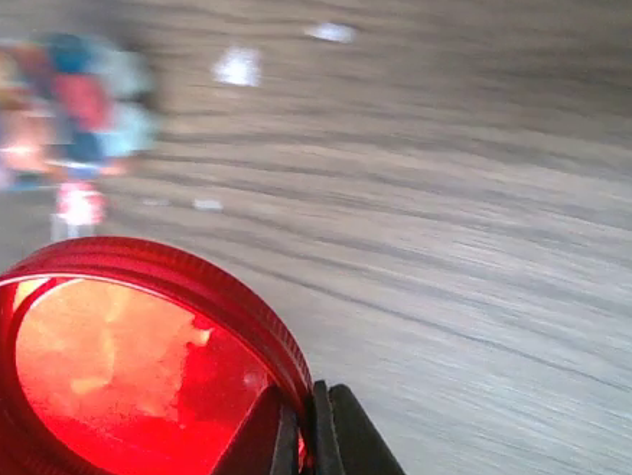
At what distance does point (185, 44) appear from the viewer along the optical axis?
22.5cm

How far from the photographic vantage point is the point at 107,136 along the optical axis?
232 millimetres

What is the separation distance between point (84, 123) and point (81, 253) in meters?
0.15

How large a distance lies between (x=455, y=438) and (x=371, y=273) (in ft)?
0.20

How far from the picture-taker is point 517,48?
0.15m

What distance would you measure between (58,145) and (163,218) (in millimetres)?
59

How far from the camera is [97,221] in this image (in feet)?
0.94

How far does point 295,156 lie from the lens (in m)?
0.21

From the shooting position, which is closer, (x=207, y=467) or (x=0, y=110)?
(x=207, y=467)

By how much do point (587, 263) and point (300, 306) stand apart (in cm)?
10.5

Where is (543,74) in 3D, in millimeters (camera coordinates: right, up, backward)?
(62, 44, -153)

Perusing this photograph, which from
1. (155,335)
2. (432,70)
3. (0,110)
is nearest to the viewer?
(155,335)

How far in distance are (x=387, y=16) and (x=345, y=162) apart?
4.9 cm

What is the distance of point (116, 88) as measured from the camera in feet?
0.75

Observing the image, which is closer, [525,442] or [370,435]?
[370,435]

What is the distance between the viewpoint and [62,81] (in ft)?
0.69

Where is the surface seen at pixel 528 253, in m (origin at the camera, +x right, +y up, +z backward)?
(0.062, -0.004, -0.167)

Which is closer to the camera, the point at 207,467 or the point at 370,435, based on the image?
the point at 370,435

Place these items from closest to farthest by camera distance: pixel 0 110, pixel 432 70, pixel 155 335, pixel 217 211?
1. pixel 155 335
2. pixel 432 70
3. pixel 0 110
4. pixel 217 211

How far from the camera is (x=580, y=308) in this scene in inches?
6.38

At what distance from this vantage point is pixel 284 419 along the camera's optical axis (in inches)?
3.15

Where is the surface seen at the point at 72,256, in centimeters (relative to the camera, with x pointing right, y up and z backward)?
(-3.9, -0.3, -8.8)

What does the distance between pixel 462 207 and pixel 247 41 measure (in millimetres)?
100
